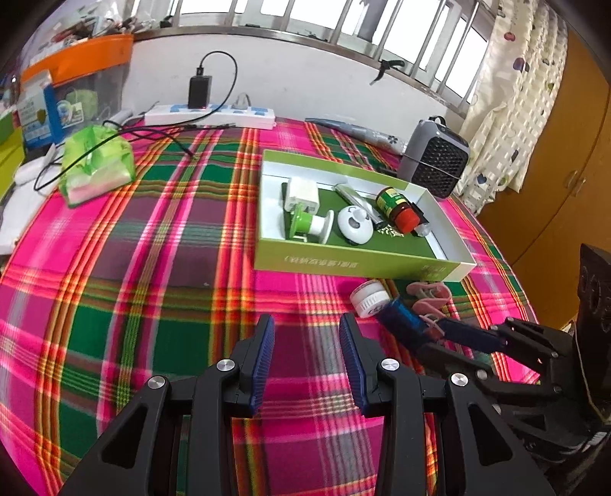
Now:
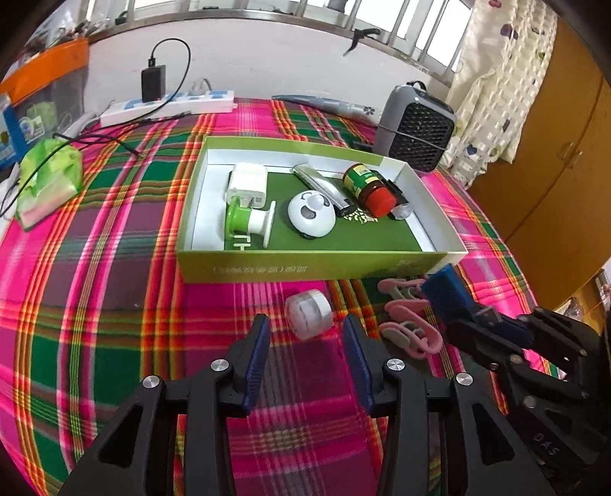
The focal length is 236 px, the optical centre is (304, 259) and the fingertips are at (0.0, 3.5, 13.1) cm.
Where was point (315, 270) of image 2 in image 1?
[361, 268]
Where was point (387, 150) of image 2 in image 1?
[410, 176]
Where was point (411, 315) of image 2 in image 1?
[432, 309]
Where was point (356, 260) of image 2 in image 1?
[394, 262]
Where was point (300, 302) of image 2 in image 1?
[365, 287]
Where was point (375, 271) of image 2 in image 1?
[406, 274]
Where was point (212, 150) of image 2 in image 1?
[268, 163]
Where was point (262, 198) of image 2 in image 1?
[316, 207]
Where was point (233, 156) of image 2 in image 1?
[285, 170]
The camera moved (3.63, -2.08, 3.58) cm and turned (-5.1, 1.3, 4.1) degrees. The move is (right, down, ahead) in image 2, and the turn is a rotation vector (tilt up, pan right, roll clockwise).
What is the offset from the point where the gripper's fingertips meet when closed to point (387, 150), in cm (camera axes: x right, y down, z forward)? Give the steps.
Match in image 1: (410, 176)
Lens distortion: too large to triangulate
Estimated depth ≈ 28.6 cm
Right of the camera ≈ 11.4 cm
Down from the camera ≈ -15.1 cm
Offset = (right, down, depth) - fingertips = (11.4, -15.1, 28.6) - (0.0, 3.5, 13.1) = (11.4, -18.6, 15.5) cm
Would closing now pinch that exact spot? no
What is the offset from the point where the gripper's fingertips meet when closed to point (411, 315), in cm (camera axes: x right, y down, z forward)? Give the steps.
Match in image 1: (432, 309)
Lens distortion: large, but it mostly cancels out here
With the camera's turn undone = (432, 309) rotated by (5.1, -1.3, -4.1) degrees = (426, 278)
Shift in y = 278 - 315 = -37 px
Pixels from centre = 278 - 259 = 19 px
Depth = (focal length * move down - pixels from centre * move ahead) / shift = (236 * (-2.08) - 19 * 3.58) / (-37) = (-490.88 - 68.02) / (-37) = -558.9 / (-37) = 15.1 cm
Right of the camera ≈ 7.5 cm
Down from the camera ≈ 3.9 cm
Offset = (right, down, depth) - fingertips = (7.5, 3.9, 15.1) - (0.0, 3.5, 13.1) = (7.5, 0.4, 2.0) cm
Would closing now pinch that exact spot? no
